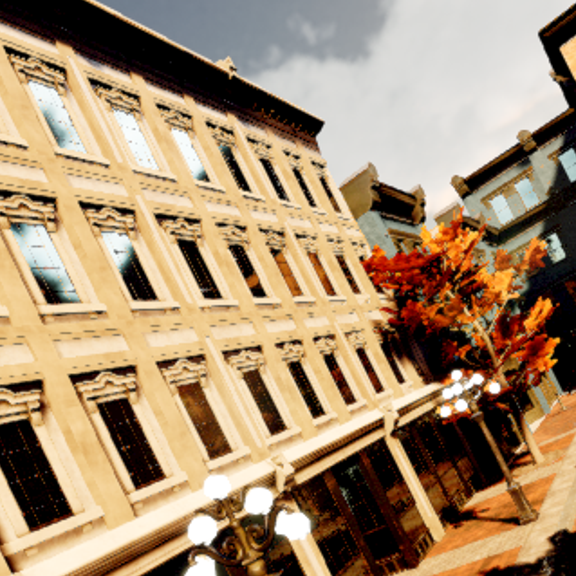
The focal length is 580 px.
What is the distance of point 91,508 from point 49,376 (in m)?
1.86

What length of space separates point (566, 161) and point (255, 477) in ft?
110

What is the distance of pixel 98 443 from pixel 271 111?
13.0 m

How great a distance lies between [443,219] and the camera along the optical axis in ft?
96.2

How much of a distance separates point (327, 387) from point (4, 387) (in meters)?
7.21

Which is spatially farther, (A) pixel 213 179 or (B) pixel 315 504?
(A) pixel 213 179

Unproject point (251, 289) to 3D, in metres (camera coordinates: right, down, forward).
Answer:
(-0.72, 0.14, 13.52)

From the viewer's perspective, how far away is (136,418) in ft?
30.0

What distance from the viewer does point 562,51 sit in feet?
82.7

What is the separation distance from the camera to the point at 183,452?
360 inches

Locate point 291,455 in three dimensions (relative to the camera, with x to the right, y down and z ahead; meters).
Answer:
(0.10, 3.24, 10.79)

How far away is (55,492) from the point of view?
7.54 m

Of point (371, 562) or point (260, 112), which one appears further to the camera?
point (260, 112)

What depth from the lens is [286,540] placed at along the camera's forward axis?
986cm

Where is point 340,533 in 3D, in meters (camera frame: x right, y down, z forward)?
(1.06, 4.96, 10.95)

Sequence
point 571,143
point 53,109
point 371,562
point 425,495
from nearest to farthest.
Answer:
point 371,562 → point 53,109 → point 425,495 → point 571,143

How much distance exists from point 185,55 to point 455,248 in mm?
8428

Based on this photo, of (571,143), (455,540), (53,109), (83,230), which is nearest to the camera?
(83,230)

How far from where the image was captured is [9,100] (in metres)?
10.9

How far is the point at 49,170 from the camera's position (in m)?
10.6

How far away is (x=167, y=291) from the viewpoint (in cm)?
1134

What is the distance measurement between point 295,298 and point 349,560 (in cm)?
649

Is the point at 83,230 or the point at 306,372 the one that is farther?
the point at 306,372
